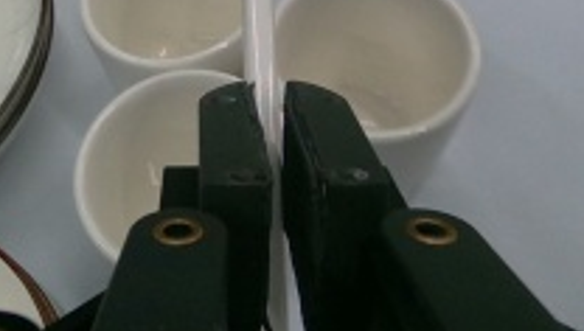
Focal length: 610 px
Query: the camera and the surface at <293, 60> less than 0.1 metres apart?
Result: No.
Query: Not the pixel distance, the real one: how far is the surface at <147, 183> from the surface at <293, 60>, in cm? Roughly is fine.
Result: Around 7 centimetres, point to point.
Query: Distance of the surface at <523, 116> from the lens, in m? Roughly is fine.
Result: About 0.25 metres from the camera.
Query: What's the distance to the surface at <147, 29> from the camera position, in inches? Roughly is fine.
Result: Somewhere near 9 inches.
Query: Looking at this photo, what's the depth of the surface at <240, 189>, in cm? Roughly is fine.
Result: Roughly 8 centimetres.
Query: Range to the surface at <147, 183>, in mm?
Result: It's about 204 millimetres away.
